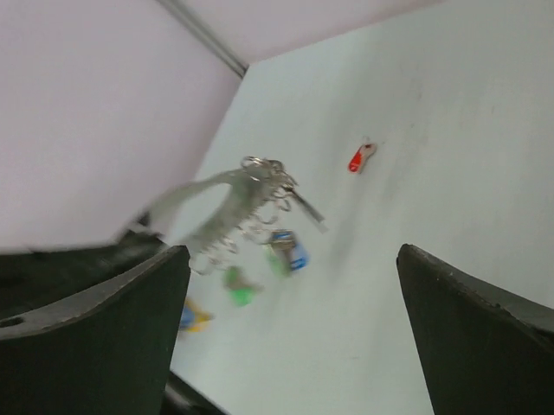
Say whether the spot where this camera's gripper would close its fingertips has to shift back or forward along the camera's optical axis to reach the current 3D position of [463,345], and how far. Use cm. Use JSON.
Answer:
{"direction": "back", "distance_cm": 5.9}

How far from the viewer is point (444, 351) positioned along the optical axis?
10.1 centimetres

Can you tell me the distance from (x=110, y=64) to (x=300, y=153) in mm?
469

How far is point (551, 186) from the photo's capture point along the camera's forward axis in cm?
35.6

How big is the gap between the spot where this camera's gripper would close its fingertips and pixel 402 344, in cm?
30.2

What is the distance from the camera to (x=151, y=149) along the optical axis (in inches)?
34.40

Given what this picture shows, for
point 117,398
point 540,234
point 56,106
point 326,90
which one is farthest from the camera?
point 56,106

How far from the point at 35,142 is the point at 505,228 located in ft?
2.60

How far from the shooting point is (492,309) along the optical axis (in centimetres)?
7.9

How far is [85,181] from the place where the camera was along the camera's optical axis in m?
0.79

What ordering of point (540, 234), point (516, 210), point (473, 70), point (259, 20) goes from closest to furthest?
point (540, 234), point (516, 210), point (473, 70), point (259, 20)

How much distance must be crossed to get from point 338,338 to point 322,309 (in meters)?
0.05

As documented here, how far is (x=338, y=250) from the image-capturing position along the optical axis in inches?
19.85

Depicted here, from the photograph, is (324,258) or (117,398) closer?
(117,398)

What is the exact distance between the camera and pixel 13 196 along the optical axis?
2.322ft

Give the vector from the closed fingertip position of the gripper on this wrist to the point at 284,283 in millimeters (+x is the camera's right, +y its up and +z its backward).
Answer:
(5, -93, -394)

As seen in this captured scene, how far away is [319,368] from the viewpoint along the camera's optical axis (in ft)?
1.46

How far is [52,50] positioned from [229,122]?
0.37 metres

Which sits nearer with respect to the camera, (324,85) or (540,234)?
(540,234)

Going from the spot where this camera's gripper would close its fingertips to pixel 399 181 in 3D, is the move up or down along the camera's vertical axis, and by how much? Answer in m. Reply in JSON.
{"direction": "up", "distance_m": 0.051}

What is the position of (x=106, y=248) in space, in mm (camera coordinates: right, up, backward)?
(-123, -30, -276)

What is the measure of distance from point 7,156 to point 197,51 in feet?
1.56

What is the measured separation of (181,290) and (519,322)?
10.8 cm

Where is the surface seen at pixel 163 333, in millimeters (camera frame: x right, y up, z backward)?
(-36, -40, -120)

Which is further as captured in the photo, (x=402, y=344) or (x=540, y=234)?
(x=402, y=344)

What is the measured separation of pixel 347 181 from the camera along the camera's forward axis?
0.55 metres

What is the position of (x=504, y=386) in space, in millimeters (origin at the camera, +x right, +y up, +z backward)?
(46, -36, -72)
